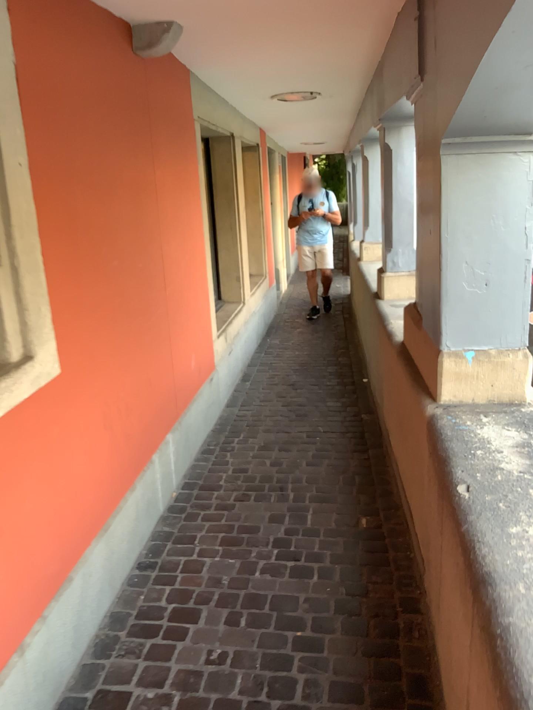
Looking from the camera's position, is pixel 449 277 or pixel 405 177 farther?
pixel 405 177

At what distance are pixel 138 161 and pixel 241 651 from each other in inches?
76.4

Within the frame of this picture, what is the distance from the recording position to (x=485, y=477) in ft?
5.11

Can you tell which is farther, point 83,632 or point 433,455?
point 83,632

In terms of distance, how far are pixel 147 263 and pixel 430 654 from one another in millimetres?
1882

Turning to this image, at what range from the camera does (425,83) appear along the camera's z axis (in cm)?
195

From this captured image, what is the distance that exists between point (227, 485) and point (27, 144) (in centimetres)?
189

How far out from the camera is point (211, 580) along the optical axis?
7.44 ft

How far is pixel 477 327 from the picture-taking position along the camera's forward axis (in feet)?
6.65

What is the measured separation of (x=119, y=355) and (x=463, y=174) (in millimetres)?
1418

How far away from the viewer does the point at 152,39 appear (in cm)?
250

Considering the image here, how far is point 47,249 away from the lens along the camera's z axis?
1790 millimetres

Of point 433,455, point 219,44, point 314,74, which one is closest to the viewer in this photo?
point 433,455

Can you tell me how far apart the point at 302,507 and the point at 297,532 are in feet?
0.70

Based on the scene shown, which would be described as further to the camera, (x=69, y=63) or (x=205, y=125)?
(x=205, y=125)

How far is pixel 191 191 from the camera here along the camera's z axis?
3.31 metres

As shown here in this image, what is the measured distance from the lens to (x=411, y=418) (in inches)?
94.1

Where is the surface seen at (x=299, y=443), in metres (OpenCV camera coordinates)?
(0.19, 0.53, 3.46)

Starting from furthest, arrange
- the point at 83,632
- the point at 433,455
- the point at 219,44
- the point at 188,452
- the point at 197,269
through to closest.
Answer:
the point at 197,269 > the point at 188,452 > the point at 219,44 > the point at 83,632 > the point at 433,455

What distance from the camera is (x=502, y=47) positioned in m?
1.14

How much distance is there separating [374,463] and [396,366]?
646 millimetres

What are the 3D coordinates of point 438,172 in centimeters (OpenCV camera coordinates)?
(55, -58, 191)

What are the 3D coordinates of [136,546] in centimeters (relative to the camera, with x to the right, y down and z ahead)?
(-54, 79, 243)
